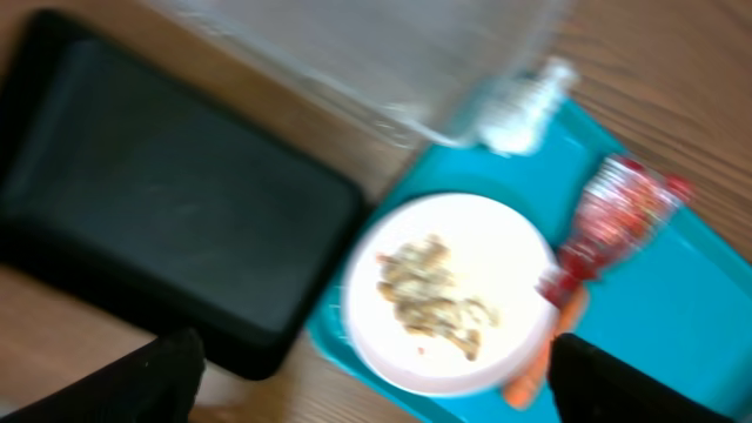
Direction to move the black tray at (170, 216) so it's aligned with the gripper (right/left, image frame)?
=> right
is the red wrapper at (630, 201) left of the gripper? Reply YES or NO.
=> NO
I need the teal tray at (666, 319) at the black tray at (170, 216). Do I move it left or right in the picture?
=> left
With respect to the red wrapper at (630, 201), does the teal tray at (666, 319) appear down or up in the frame?
=> down
